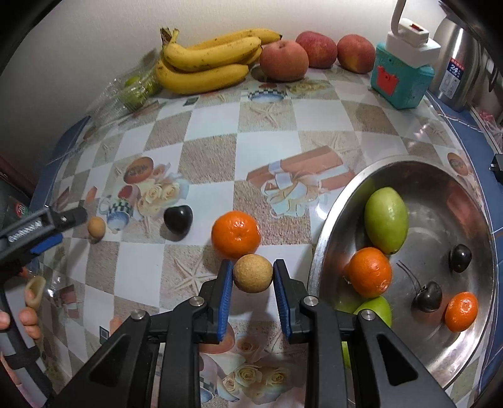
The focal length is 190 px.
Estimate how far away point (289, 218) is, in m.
0.16
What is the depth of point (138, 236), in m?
0.18
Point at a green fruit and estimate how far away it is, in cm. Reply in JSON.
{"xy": [386, 217], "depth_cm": 11.4}
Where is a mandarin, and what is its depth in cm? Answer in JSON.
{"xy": [236, 237], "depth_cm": 13.1}
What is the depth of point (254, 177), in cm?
17.9
